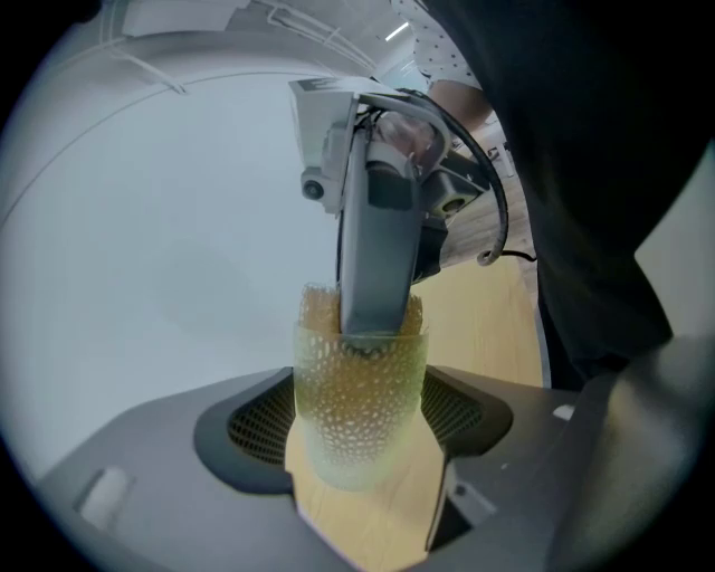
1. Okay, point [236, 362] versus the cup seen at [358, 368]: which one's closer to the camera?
The cup seen at [358, 368].
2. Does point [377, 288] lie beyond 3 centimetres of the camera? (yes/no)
Yes.
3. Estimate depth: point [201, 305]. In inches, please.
15 inches.
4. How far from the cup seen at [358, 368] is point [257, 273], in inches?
22 inches.
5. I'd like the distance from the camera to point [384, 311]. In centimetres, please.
7 centimetres.
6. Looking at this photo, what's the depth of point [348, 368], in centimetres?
6 centimetres.
